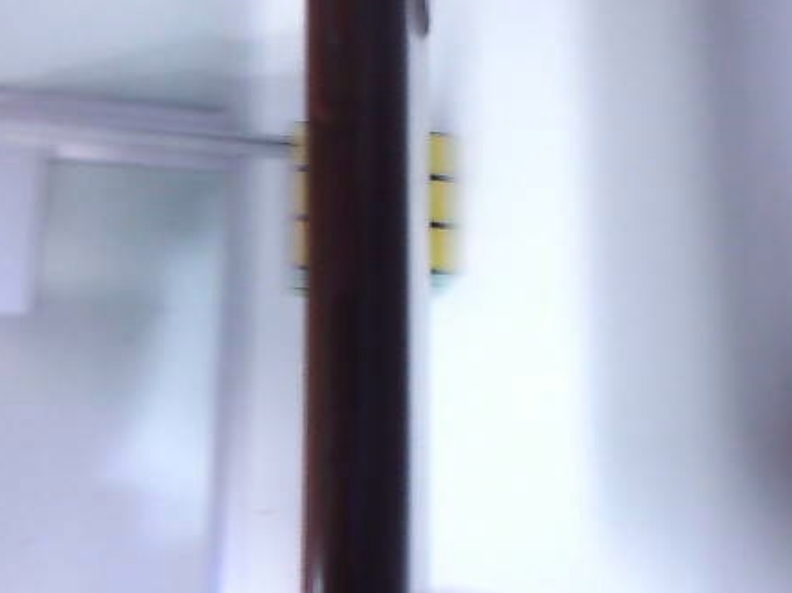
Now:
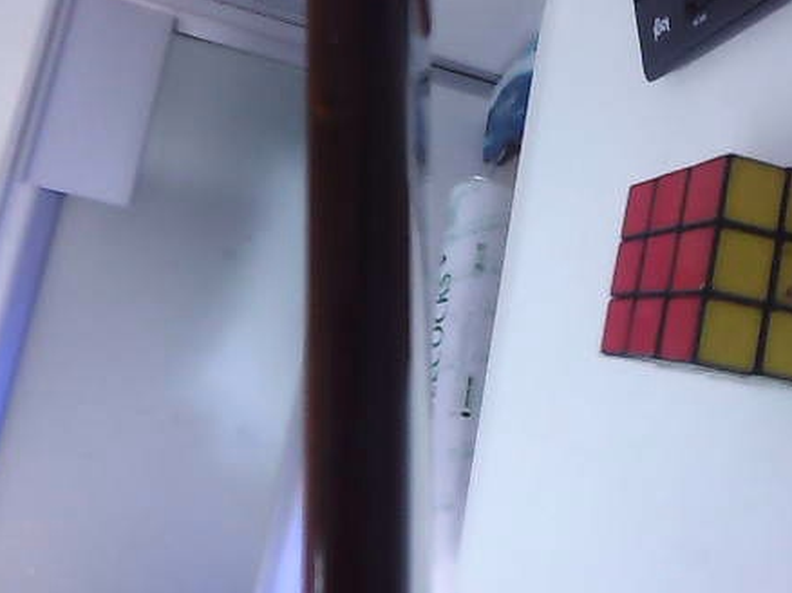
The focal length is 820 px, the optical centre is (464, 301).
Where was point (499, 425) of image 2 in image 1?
hidden
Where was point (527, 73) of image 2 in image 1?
hidden
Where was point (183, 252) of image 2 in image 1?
[89, 348]
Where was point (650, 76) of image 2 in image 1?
hidden
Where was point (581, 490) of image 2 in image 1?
hidden
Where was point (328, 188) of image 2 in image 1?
on the gripper
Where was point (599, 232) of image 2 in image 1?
hidden
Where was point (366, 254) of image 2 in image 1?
moved
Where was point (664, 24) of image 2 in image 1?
hidden
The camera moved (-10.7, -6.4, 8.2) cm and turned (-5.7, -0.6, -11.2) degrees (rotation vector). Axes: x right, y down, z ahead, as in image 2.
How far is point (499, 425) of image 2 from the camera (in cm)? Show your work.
In image 1: hidden, so can't triangulate
Estimated depth ≈ 53.3 cm
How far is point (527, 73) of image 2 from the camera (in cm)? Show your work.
In image 1: hidden, so can't triangulate
Estimated depth ≈ 73.8 cm
